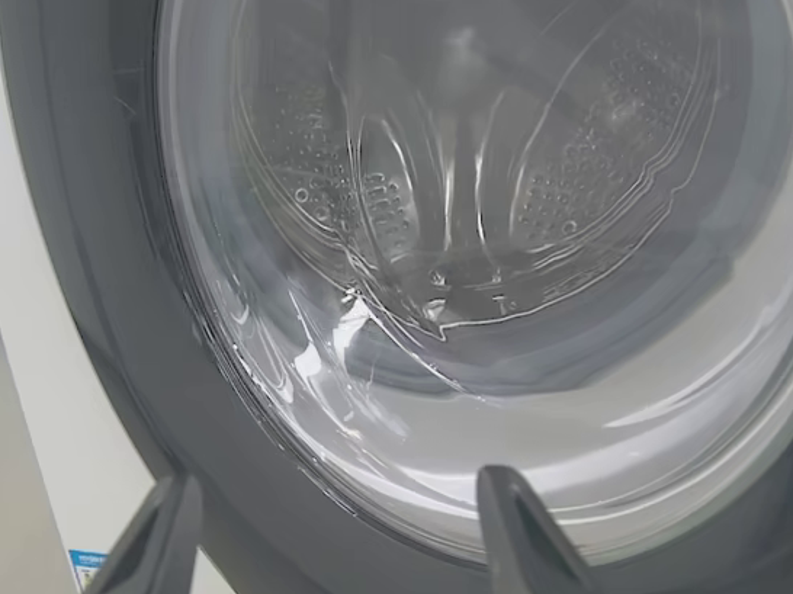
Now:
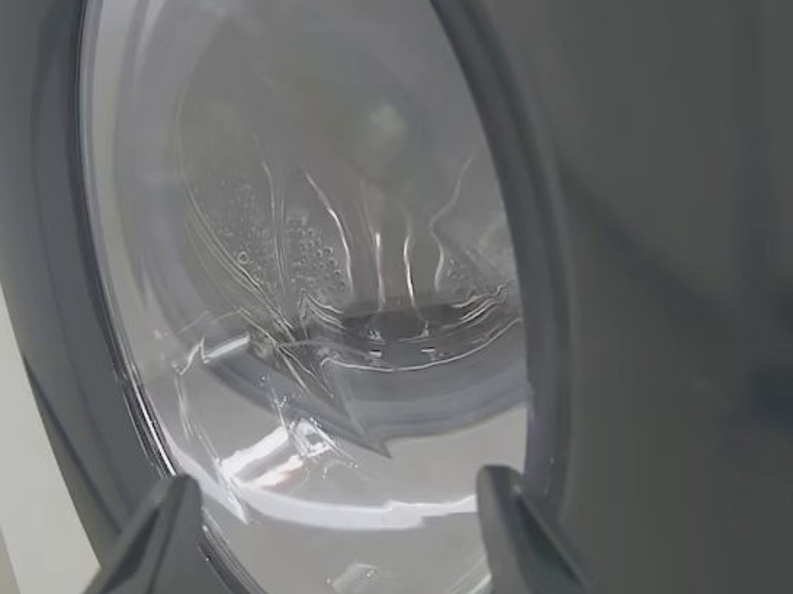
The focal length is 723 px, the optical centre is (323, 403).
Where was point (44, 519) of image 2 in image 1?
[86, 470]
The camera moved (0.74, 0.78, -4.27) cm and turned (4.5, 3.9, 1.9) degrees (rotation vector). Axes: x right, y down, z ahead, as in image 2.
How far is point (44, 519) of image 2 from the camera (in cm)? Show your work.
Same point in image 1: (86, 470)
Lens distortion: small
With the camera's turn undone = (86, 470) rotated by (-4.5, -3.9, -1.9) degrees = (31, 539)
Parallax in y = 539 - 519 = 20 px
Pixels from centre = 539 - 403 = 136 px
Depth = (focal length × move down - pixels from centre × move ahead) / parallax = (723 × 0.78 - 136 × (-4.27)) / 20 = (563.94 - (-580.72)) / 20 = 1144.66 / 20 = 57.2 cm
